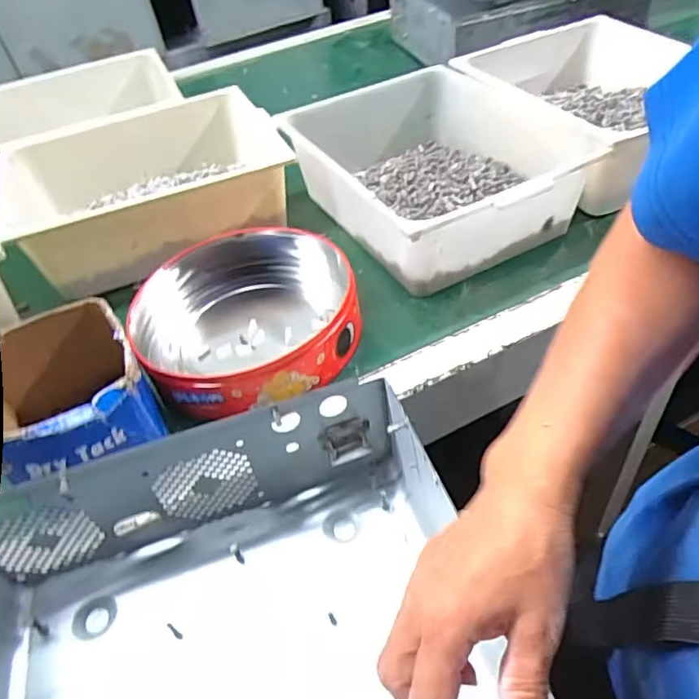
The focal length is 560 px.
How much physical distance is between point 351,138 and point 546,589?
2.527ft

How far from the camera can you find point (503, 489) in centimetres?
25.9

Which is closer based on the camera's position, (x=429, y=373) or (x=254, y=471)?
(x=254, y=471)

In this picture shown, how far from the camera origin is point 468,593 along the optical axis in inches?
9.10

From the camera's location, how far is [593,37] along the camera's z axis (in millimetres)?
890

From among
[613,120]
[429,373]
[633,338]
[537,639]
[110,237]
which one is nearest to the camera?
[537,639]

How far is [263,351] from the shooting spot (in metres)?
0.633

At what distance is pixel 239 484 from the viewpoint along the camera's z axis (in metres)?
0.455

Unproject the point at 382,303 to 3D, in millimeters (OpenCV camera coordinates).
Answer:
(40, -54, 664)

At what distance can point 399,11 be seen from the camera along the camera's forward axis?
119.4cm

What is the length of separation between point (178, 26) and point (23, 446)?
126.3cm

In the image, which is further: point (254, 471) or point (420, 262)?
point (420, 262)

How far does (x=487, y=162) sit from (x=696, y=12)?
2.548 ft

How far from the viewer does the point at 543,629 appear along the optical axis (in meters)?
0.230

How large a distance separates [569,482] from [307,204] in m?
0.659

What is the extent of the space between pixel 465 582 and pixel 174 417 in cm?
40.9

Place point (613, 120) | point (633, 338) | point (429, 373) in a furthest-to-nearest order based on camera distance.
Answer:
point (613, 120) > point (429, 373) > point (633, 338)

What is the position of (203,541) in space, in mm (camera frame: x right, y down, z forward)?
(-121, 159, 463)

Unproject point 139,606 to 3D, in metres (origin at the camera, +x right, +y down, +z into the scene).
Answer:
(-0.164, 0.201, 0.435)

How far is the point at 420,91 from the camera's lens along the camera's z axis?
33.41 inches

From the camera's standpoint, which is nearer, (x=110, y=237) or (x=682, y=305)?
(x=682, y=305)

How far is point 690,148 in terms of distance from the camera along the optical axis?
248 mm

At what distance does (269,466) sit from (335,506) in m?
0.068
